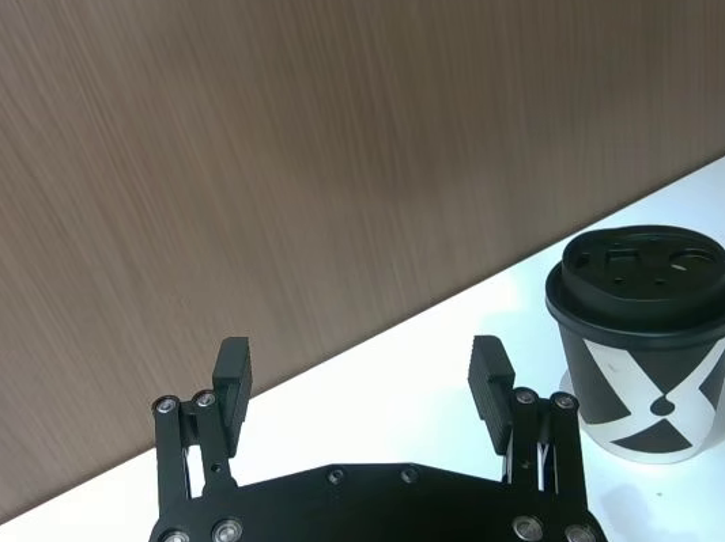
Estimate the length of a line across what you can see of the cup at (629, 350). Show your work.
Actual size: about 12.0 cm
Opposite edges: (599, 443), (671, 227)
Apparent size = sqrt((671 - 599)^2 + (443 - 227)^2) = 228 px
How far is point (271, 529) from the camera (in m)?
0.117
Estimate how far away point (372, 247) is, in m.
0.426
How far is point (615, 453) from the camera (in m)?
0.283
